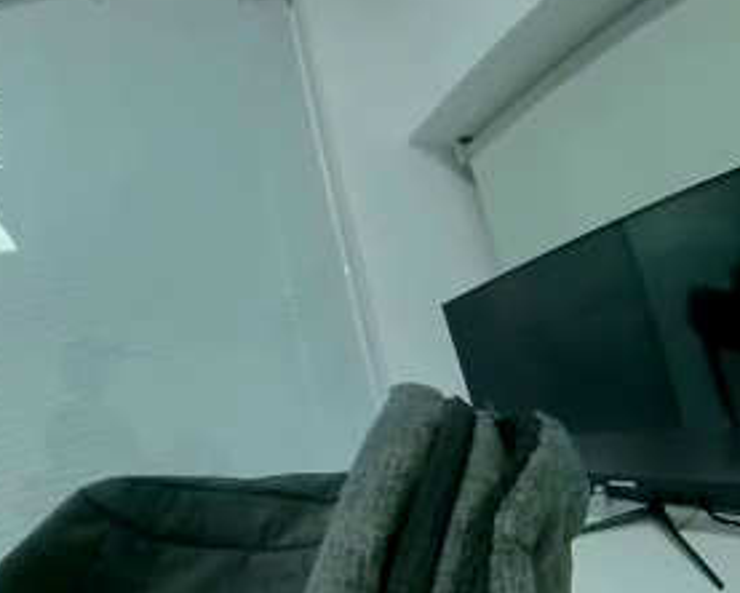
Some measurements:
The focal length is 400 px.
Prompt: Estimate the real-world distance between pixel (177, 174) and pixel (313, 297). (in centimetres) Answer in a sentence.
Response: The estimated distance from pixel (313, 297) to pixel (177, 174) is 42.3 centimetres.

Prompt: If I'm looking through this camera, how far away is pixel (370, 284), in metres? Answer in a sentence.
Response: Measured from the camera, pixel (370, 284) is 1.013 metres away.

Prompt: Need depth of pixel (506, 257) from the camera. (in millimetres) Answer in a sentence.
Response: The depth of pixel (506, 257) is 1103 millimetres.

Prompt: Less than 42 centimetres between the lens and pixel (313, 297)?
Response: no

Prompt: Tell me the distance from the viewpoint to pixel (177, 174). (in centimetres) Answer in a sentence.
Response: The distance from the camera to pixel (177, 174) is 92.0 centimetres.

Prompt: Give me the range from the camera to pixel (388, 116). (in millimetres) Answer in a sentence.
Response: The camera is separated from pixel (388, 116) by 1222 millimetres.

